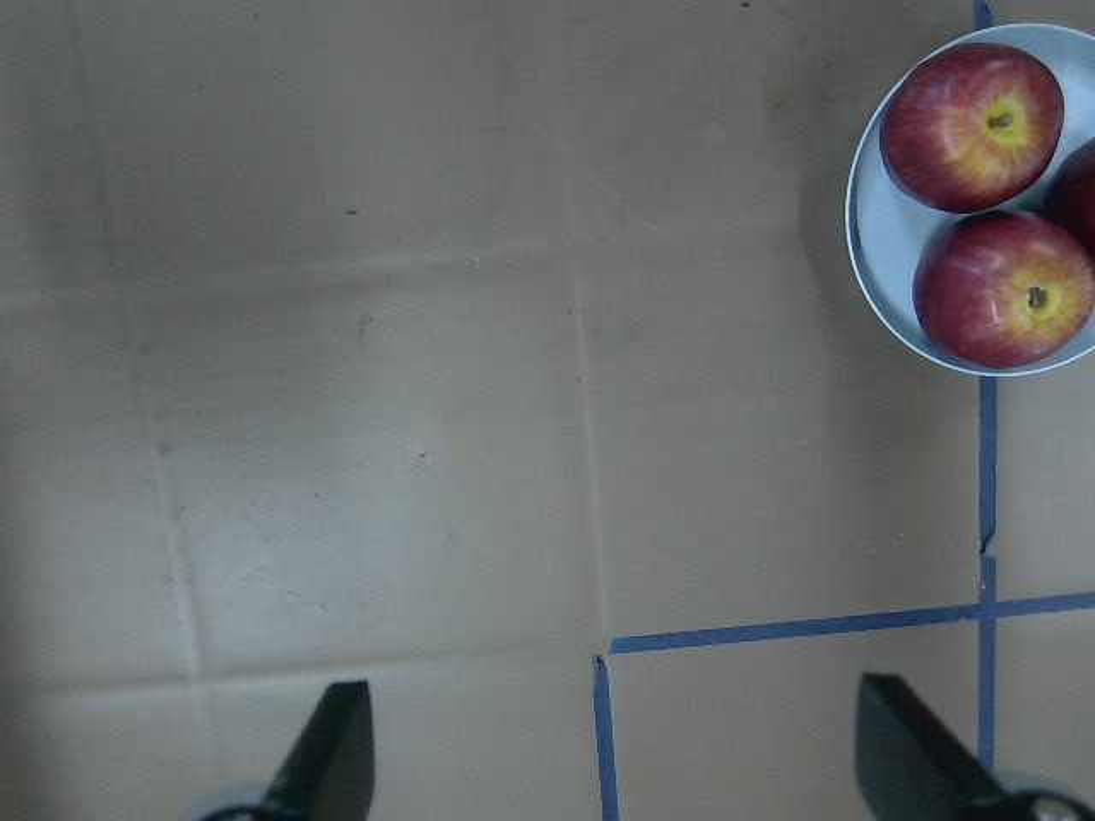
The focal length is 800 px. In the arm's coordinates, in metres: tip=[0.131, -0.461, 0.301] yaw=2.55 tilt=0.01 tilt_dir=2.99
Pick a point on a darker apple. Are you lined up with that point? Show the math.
Darker apple: pixel (970, 124)
Spot straight below the gripper: (570, 462)
Offset right in the picture ≈ 0.185 m
Offset up in the picture ≈ 0.164 m
Picture right, in the arm's axes = (cos(yaw), sin(yaw)) = (cos(2.55), sin(2.55)) = (-0.830, 0.558)
Picture up, in the arm's axes = (-sin(yaw), cos(yaw)) = (-0.558, -0.830)
Move = offset right × picture right + offset up × picture up = 0.185 × (-0.830, 0.558) + 0.164 × (-0.558, -0.830) = (-0.245, -0.033) m
Target = tip + move = (0.131, -0.461) + (-0.245, -0.033) = (-0.114, -0.494) m
Distance to move = √((-0.245)² + (-0.033)²) = 0.247 m
Lined up (within 0.02 m)? 0.247 ≥ 0.02, so no
